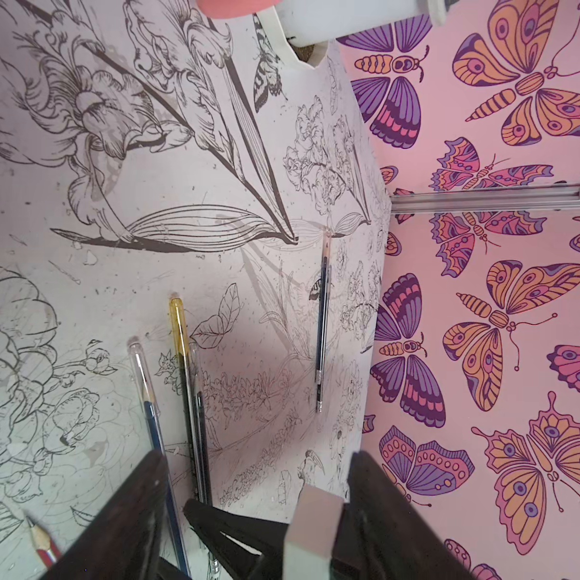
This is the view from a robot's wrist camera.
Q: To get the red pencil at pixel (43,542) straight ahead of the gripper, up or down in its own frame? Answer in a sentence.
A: Go down.
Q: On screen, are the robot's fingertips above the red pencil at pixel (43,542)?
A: Yes.
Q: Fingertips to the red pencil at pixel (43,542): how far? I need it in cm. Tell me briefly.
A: Around 15.3 cm, I'd say.
